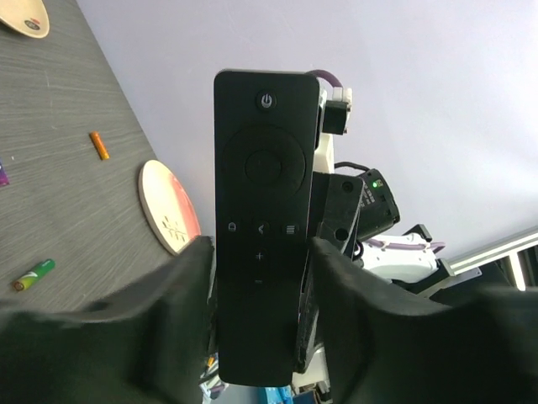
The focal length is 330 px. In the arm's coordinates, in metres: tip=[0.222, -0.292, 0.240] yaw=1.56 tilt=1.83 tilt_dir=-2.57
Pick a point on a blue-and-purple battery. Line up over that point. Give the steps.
Blue-and-purple battery: at (4, 181)
Going straight down, the gripper lands: left of the image
Error right in the image ≈ -0.104 m, ignoring height (the point only appears right of the landing spot because of the viewpoint)
Error up in the image ≈ 0.158 m
Image right, in the arm's axes = (cos(yaw), sin(yaw)) = (cos(1.56), sin(1.56)) = (0.011, 1.000)
Image up, in the arm's axes = (-sin(yaw), cos(yaw)) = (-1.000, 0.011)
Move = error right × image right + error up × image up = -0.104 × (0.011, 1.000) + 0.158 × (-1.000, 0.011) = (-0.159, -0.102) m
Target = tip + move = (0.222, -0.292) + (-0.159, -0.102) = (0.063, -0.394) m
Distance to move = √((-0.159)² + (-0.102)²) = 0.189 m
Lined up before the move (within 0.02 m)? 0.189 ≥ 0.02, so no
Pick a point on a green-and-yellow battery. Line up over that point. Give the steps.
Green-and-yellow battery: at (47, 265)
Going straight down, the gripper lands: left of the image
Error right in the image ≈ -0.019 m, ignoring height (the point only appears right of the landing spot because of the viewpoint)
Error up in the image ≈ 0.145 m
Image right, in the arm's axes = (cos(yaw), sin(yaw)) = (cos(1.56), sin(1.56)) = (0.011, 1.000)
Image up, in the arm's axes = (-sin(yaw), cos(yaw)) = (-1.000, 0.011)
Move = error right × image right + error up × image up = -0.019 × (0.011, 1.000) + 0.145 × (-1.000, 0.011) = (-0.145, -0.017) m
Target = tip + move = (0.222, -0.292) + (-0.145, -0.017) = (0.077, -0.309) m
Distance to move = √((-0.145)² + (-0.017)²) = 0.146 m
Lined up before the move (within 0.02 m)? 0.146 ≥ 0.02, so no
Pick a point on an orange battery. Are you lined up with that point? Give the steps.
Orange battery: at (94, 135)
Going straight down, the gripper lands: left of the image
Error right in the image ≈ -0.140 m, ignoring height (the point only appears right of the landing spot because of the viewpoint)
Error up in the image ≈ 0.358 m
Image right, in the arm's axes = (cos(yaw), sin(yaw)) = (cos(1.56), sin(1.56)) = (0.011, 1.000)
Image up, in the arm's axes = (-sin(yaw), cos(yaw)) = (-1.000, 0.011)
Move = error right × image right + error up × image up = -0.140 × (0.011, 1.000) + 0.358 × (-1.000, 0.011) = (-0.360, -0.136) m
Target = tip + move = (0.222, -0.292) + (-0.360, -0.136) = (-0.138, -0.428) m
Distance to move = √((-0.360)² + (-0.136)²) = 0.385 m
Lined up (within 0.02 m)? 0.385 ≥ 0.02, so no
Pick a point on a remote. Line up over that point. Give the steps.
Remote: at (266, 109)
Going straight down, the gripper lands: left of the image
Error right in the image ≈ -0.051 m, ignoring height (the point only appears right of the landing spot because of the viewpoint)
Error up in the image ≈ -0.017 m
Image right, in the arm's axes = (cos(yaw), sin(yaw)) = (cos(1.56), sin(1.56)) = (0.011, 1.000)
Image up, in the arm's axes = (-sin(yaw), cos(yaw)) = (-1.000, 0.011)
Move = error right × image right + error up × image up = -0.051 × (0.011, 1.000) + (-0.017) × (-1.000, 0.011) = (0.016, -0.051) m
Target = tip + move = (0.222, -0.292) + (0.016, -0.051) = (0.238, -0.343) m
Distance to move = √(0.016² + (-0.051)²) = 0.053 m
Lined up before the move (within 0.02 m)? 0.053 ≥ 0.02, so no
